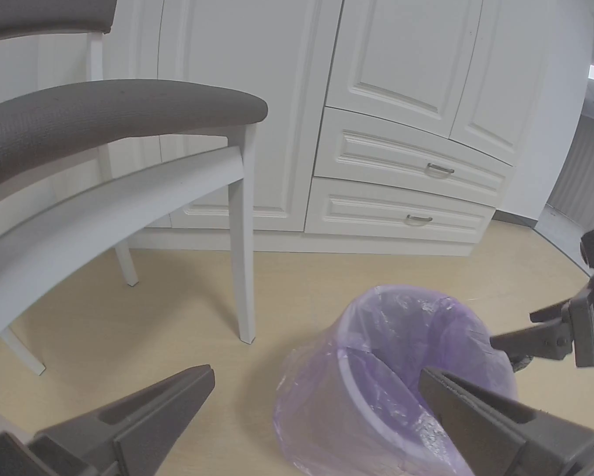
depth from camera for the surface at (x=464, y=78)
483 millimeters
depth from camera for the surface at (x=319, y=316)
535 millimeters
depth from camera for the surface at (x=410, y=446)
122 millimeters
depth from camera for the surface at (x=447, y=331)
259 millimeters
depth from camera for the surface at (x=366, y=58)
459 millimeters
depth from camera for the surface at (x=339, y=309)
562 millimeters
